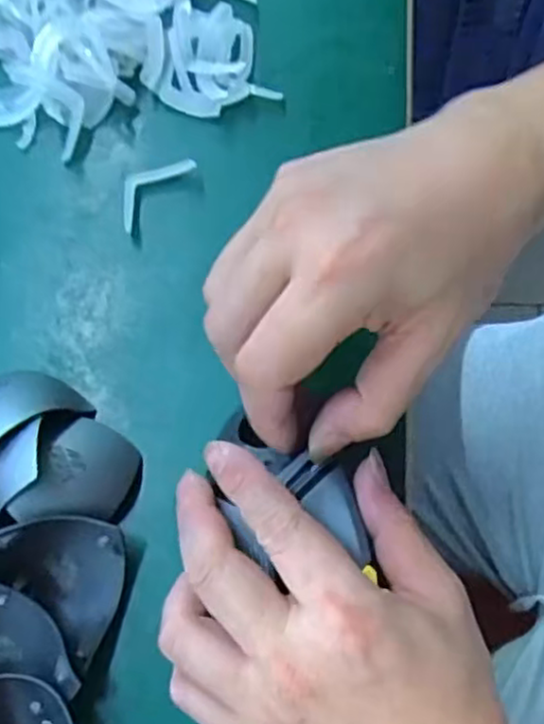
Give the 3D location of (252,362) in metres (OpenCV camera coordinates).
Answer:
(-0.006, 0.001, 0.249)

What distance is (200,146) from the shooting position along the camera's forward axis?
1.286ft

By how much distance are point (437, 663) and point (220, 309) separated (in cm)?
14.5

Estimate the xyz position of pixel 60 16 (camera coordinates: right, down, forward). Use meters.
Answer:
(-0.101, -0.164, 0.392)

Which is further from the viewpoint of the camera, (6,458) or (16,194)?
(16,194)

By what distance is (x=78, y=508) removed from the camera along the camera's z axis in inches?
11.93

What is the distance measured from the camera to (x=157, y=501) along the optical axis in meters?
0.32

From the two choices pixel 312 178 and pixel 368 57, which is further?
pixel 368 57

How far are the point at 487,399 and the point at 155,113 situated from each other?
23.6 centimetres

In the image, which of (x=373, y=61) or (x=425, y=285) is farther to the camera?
(x=373, y=61)

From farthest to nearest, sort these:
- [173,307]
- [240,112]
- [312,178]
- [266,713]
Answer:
[240,112]
[173,307]
[312,178]
[266,713]

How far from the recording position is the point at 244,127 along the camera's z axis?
396 millimetres

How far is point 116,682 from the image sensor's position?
0.29 meters

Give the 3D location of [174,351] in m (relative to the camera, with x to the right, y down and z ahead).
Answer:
(-0.045, -0.004, 0.349)

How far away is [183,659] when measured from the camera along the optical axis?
25.1cm

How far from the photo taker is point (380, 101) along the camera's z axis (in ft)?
1.29

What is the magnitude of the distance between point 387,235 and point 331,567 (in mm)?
112

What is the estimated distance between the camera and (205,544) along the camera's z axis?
0.854ft

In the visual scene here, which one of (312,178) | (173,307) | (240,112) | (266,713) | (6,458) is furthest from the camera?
(240,112)

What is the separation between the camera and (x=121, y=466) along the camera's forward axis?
32.0 cm

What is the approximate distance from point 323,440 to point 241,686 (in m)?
0.10

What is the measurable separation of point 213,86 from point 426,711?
1.027ft

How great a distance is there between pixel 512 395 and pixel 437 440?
0.178ft
